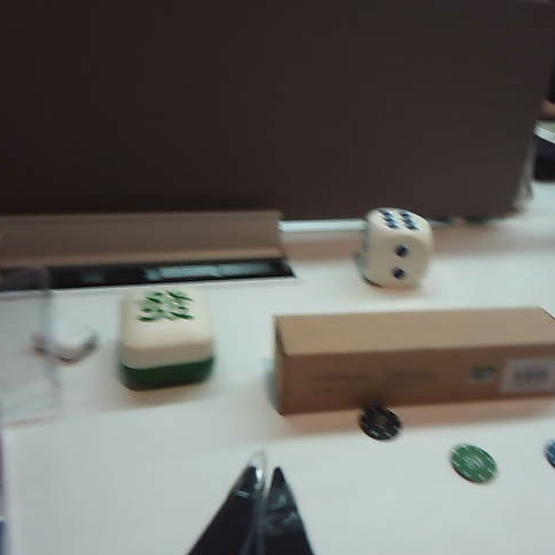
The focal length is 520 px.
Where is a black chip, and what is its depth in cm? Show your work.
Pixel: (378, 422)
Opposite edges: (360, 423), (400, 423)
Span in pixels = 400 − 360 = 40 px
True span ≈ 3.8 cm
Depth = focal length × true span ÷ span in pixels = 520 × 3.8 ÷ 40 = 49.4 cm
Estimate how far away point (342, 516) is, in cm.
39.9
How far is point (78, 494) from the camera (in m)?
0.40
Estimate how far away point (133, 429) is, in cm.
45.4
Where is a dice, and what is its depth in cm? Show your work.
Pixel: (397, 251)
Opposite edges: (390, 286), (403, 210)
Span in pixels = √((403 − 390)² + (286 − 210)²) = 77 px
True span ≈ 10.5 cm
Depth = focal length × true span ÷ span in pixels = 520 × 10.5 ÷ 77 = 70.9 cm
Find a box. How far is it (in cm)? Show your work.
Pixel: (338, 361)
Opposite edges: (425, 311), (428, 402)
Span in pixels = √((428 − 425)² + (402 − 311)²) = 91 px
True span ≈ 8.9 cm
Depth = focal length × true span ÷ span in pixels = 520 × 8.9 ÷ 91 = 50.9 cm
